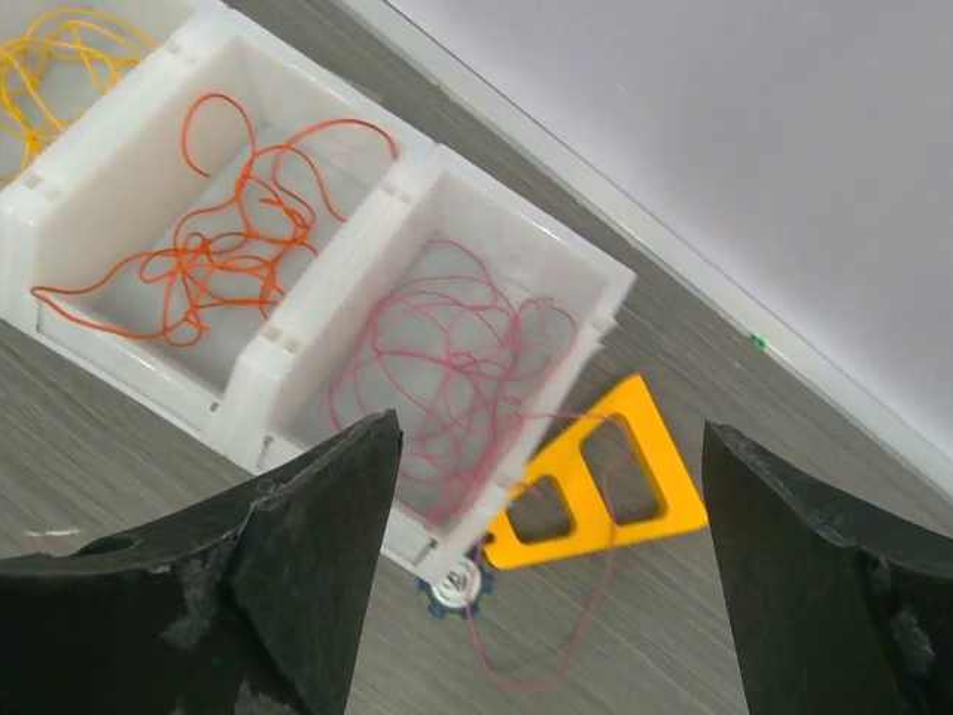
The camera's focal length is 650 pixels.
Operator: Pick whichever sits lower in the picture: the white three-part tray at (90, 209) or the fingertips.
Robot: the fingertips
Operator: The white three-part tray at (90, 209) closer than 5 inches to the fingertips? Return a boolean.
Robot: false
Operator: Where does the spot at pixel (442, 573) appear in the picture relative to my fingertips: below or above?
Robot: below
